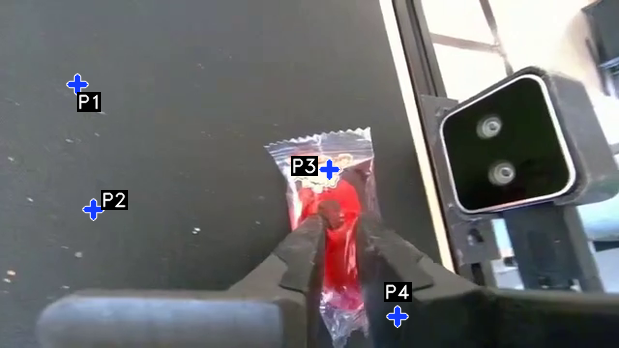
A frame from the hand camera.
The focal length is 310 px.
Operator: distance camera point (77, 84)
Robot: roughly 9.3 cm
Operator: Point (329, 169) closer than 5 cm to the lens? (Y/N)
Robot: N
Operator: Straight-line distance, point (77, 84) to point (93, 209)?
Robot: roughly 3.9 cm
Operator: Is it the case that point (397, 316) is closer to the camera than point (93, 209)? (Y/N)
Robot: Y
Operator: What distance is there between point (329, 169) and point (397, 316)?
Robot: roughly 6.6 cm
